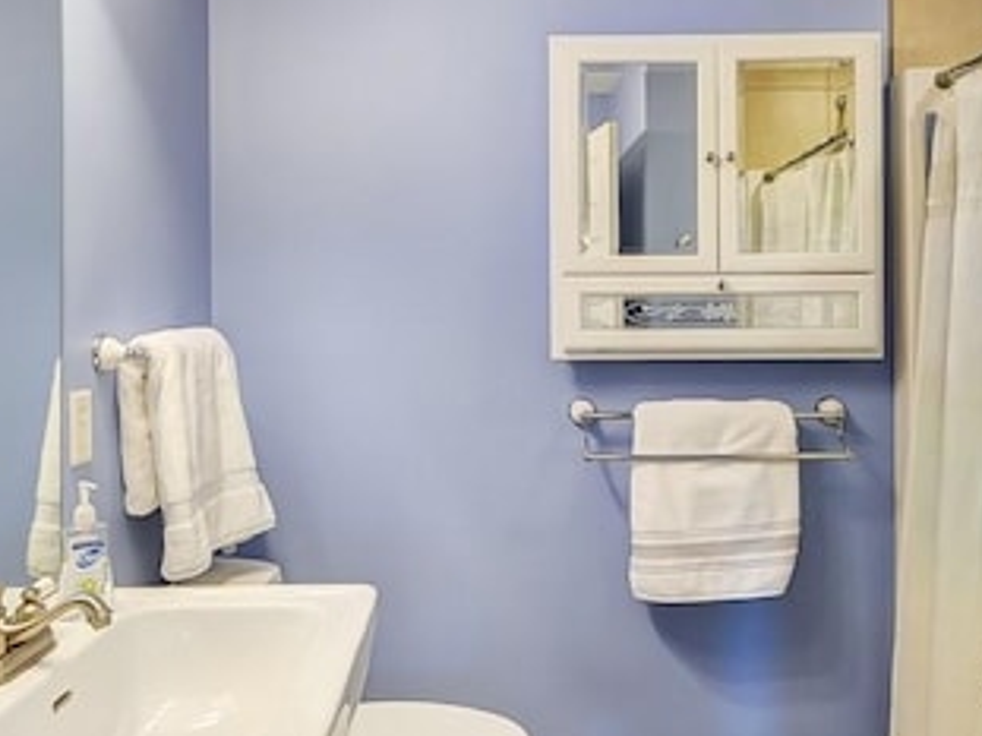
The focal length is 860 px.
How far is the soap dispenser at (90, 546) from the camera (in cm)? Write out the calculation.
Edges: (95, 482), (82, 593)
Real size ≈ 16.8 cm
Size in the image = sqrt((95 - 82)^2 + (593 - 482)^2) = 112 px
Distance = focal length * real size / size in the image = 860 * 16.8 / 112 = 129.0 cm
